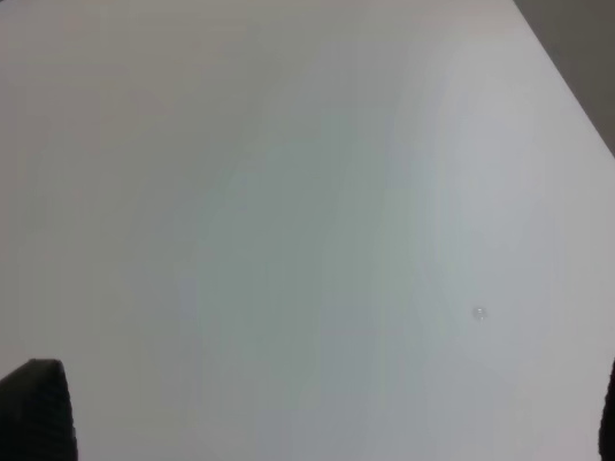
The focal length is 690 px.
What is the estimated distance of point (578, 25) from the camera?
799mm

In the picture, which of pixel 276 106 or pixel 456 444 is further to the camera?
pixel 276 106

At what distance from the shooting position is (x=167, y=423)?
0.37 metres

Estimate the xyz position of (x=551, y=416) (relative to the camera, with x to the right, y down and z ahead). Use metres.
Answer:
(0.126, 0.097, 0.358)

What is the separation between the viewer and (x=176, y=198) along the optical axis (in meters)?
0.47

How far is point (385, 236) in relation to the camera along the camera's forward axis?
44.1cm

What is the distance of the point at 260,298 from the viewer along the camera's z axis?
417 millimetres

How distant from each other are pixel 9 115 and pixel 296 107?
21.9 centimetres

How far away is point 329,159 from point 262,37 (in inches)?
6.05

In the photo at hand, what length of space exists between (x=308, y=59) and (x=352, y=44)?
0.128 ft

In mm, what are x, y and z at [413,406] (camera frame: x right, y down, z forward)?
(56, 94, 366)

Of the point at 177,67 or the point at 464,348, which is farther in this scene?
the point at 177,67

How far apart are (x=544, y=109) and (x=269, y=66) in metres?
0.21

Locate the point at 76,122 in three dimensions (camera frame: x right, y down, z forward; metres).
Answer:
(-0.174, -0.081, 0.530)

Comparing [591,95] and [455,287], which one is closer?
[455,287]

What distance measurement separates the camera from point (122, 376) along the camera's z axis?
1.280ft

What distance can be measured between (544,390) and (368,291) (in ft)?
0.37

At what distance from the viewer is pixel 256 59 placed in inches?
22.22

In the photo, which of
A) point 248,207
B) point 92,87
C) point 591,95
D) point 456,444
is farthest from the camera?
point 591,95

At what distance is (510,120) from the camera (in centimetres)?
49.9

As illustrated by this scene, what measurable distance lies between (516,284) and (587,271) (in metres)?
0.04

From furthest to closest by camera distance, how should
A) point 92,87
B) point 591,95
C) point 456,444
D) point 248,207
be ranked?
point 591,95
point 92,87
point 248,207
point 456,444

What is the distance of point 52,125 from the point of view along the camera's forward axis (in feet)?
1.73
